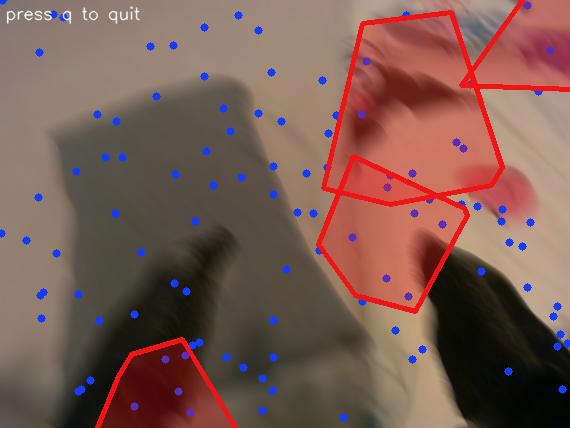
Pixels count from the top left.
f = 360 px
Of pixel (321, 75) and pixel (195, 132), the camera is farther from pixel (321, 75).
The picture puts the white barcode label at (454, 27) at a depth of 22 inches.
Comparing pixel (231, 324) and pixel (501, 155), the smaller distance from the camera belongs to pixel (231, 324).
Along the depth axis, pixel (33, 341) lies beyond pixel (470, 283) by 12 inches.
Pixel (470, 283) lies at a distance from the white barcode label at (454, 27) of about 24 inches.
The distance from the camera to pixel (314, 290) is 13 inches.
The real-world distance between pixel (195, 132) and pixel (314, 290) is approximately 9 inches.
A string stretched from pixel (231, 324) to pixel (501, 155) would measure 14 inches.
